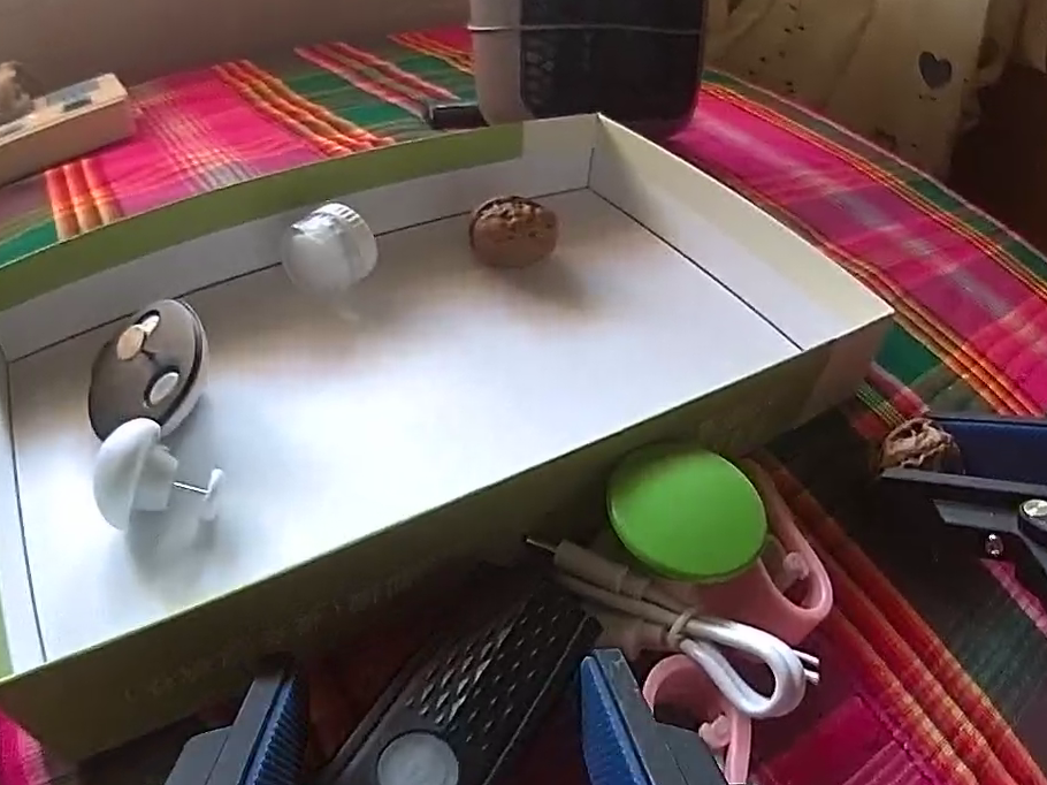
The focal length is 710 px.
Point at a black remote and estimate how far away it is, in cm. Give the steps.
Pixel: (465, 742)
Edges: (384, 696), (502, 775)
Size in the image = √((502 − 384)² + (775 − 696)²) = 142 px
Real size ≈ 2.3 cm
Distance from the camera = focal length × real size / size in the image = 710 × 2.3 / 142 = 11.5 cm
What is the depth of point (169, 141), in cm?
32.6
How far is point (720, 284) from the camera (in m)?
0.232
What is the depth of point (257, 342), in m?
0.204
